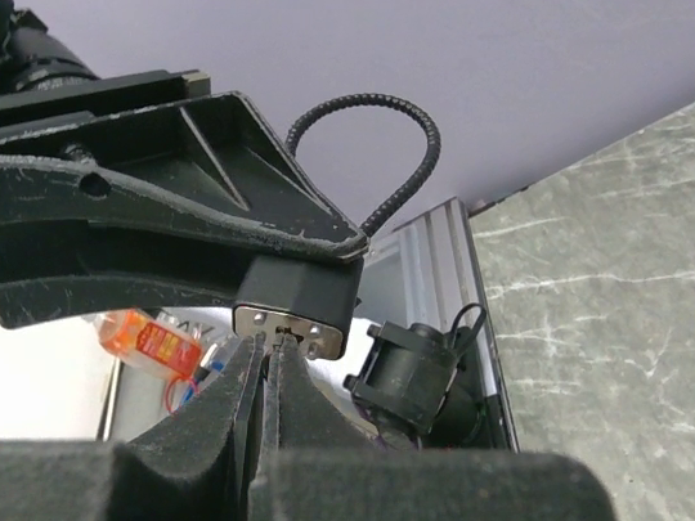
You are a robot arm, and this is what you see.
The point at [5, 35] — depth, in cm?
21.4 cm
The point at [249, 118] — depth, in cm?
19.4 cm
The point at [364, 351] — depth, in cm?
46.8 cm
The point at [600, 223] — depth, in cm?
58.0 cm
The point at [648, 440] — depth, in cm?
44.4 cm
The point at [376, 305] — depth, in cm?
71.9 cm
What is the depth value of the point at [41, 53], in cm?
22.4 cm
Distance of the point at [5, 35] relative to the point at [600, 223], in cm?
53.6 cm
